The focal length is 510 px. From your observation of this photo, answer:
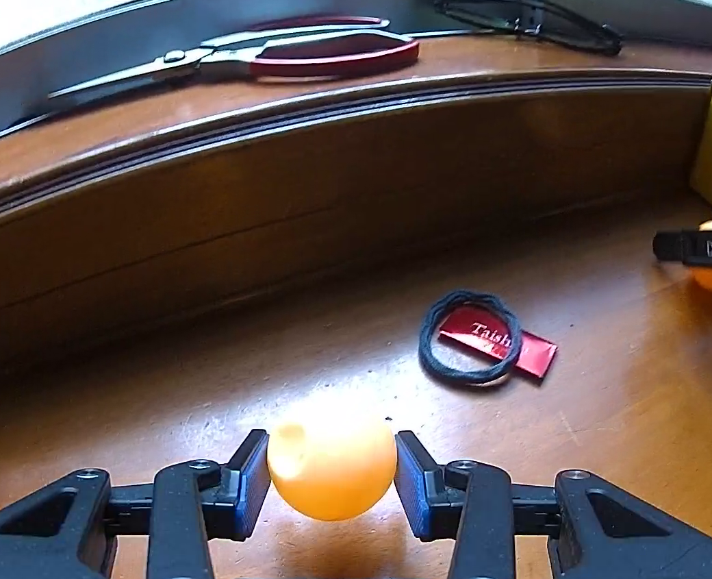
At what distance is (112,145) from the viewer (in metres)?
0.21

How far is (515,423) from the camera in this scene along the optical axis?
210 millimetres

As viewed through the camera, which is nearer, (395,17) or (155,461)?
(155,461)

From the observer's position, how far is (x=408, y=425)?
0.21m

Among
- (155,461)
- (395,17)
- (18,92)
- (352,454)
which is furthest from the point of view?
(395,17)

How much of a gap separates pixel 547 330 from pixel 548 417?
54 mm

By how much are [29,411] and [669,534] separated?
0.27 metres

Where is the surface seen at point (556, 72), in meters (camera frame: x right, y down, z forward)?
(0.122, -0.132, 0.275)

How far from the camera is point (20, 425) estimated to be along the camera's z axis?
0.695 feet

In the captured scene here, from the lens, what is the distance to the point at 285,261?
0.874ft

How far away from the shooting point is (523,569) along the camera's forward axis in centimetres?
15.2

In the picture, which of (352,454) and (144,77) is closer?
(352,454)

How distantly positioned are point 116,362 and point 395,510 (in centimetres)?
15.8

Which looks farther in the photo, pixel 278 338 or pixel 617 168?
pixel 617 168

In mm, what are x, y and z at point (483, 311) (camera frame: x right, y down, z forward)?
(65, 11, 257)

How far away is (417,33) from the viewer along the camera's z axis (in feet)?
1.07

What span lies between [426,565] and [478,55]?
28.3 centimetres

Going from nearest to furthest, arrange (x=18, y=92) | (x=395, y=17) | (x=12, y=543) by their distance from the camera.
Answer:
(x=12, y=543), (x=18, y=92), (x=395, y=17)

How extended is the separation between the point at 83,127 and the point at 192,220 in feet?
0.29

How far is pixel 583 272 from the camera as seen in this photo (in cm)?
28.3

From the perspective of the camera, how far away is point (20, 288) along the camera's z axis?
8.34 inches

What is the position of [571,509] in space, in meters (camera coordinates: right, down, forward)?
(0.039, 0.038, 0.079)

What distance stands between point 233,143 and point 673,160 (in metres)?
0.33
